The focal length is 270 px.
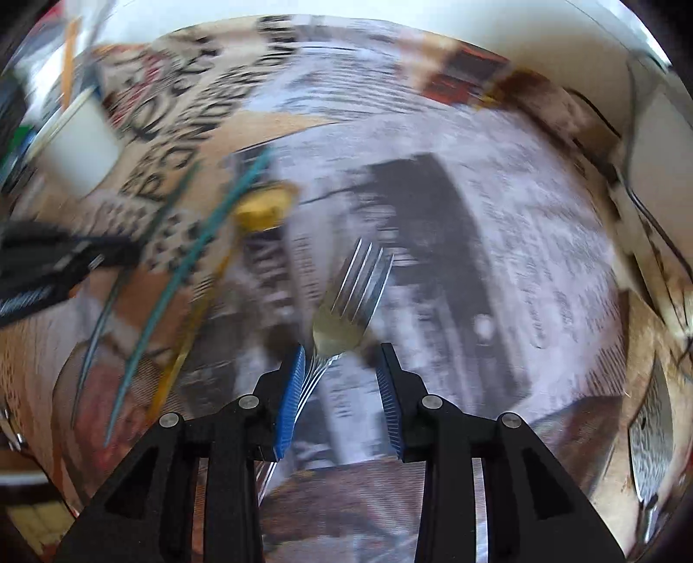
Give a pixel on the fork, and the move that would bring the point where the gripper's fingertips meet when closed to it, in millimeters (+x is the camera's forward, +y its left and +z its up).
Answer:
[351,298], offset (5, -5, 30)

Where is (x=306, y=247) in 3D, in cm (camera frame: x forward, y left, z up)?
(14.3, 1.8, 2.1)

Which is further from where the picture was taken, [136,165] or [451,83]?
[451,83]

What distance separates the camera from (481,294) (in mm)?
134

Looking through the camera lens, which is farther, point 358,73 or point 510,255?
point 358,73

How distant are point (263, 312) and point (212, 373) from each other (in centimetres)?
4.3

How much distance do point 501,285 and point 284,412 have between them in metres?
0.133

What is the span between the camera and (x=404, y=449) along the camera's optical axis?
0.064 metres

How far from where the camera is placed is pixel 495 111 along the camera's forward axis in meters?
0.195

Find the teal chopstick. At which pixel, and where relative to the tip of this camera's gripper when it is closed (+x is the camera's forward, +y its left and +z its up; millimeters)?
(186, 264), offset (10, 91, 49)

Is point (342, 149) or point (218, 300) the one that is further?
point (342, 149)

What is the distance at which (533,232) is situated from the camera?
147 millimetres

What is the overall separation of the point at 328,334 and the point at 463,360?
0.071m

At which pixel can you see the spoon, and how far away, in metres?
[264,205], 0.150 metres

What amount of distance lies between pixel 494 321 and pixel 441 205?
0.251 feet

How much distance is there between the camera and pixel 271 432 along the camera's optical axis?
68 millimetres

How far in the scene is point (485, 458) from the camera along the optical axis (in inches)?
2.45

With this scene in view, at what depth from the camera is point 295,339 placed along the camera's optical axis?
0.421 ft

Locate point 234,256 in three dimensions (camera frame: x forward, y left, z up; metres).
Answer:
(0.143, 0.059, 0.017)

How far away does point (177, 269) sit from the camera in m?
0.140
